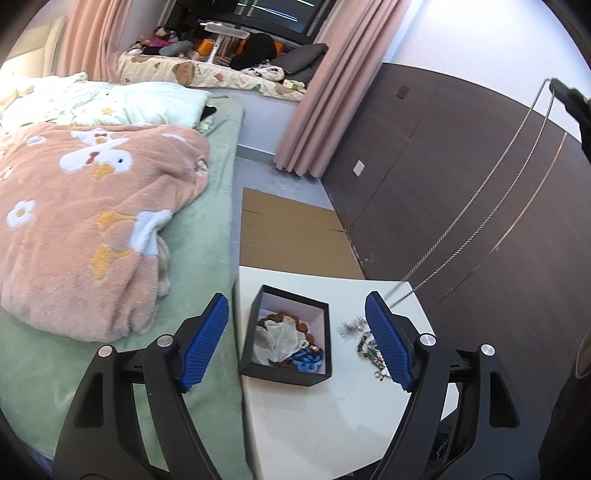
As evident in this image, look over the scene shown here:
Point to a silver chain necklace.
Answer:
(478, 193)

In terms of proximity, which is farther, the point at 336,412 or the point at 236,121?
the point at 236,121

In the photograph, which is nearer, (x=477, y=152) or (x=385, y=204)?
(x=477, y=152)

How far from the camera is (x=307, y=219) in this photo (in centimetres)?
144.9

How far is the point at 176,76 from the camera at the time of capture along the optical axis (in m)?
1.156

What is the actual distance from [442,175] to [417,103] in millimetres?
520

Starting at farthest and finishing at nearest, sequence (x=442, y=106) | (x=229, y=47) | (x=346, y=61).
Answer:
(x=229, y=47) > (x=346, y=61) > (x=442, y=106)

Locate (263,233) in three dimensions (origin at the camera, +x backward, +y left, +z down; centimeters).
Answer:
(-119.0, 17.1, -1.8)

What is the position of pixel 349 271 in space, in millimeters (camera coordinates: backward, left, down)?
(-1237, -301, 191)

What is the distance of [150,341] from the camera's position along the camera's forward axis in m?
0.231

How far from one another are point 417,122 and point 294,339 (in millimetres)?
1261

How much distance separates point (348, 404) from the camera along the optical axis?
26.9cm

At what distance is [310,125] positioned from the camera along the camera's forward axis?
1504mm

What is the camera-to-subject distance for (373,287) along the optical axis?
0.496 m

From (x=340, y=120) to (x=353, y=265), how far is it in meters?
1.068

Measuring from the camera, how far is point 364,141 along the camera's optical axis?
1461mm

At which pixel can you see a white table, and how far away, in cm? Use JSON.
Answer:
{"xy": [332, 417], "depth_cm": 24.7}

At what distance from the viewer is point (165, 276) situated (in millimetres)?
302

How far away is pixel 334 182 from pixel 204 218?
4.733 feet
